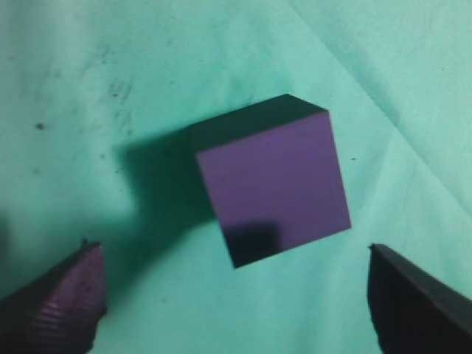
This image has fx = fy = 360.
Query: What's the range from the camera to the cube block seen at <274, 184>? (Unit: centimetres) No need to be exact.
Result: 16 cm.
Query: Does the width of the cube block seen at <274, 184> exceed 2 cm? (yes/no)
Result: Yes.
